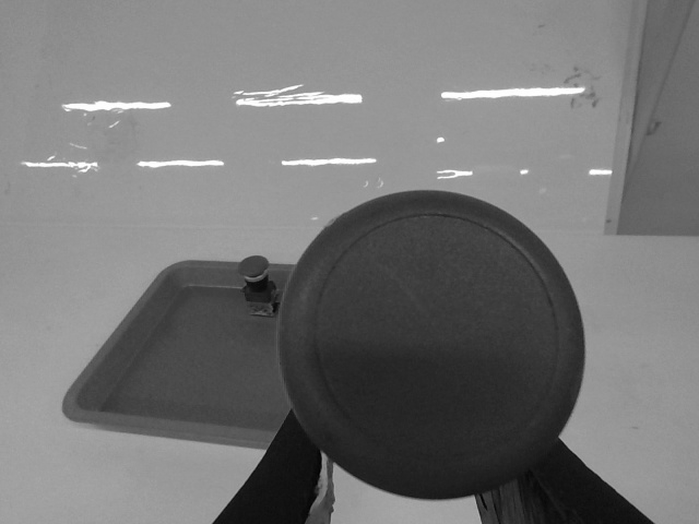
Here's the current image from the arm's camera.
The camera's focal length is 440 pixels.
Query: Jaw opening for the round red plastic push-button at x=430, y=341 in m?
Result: ~0.044 metres.
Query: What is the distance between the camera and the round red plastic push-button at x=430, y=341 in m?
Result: ~0.061 metres.
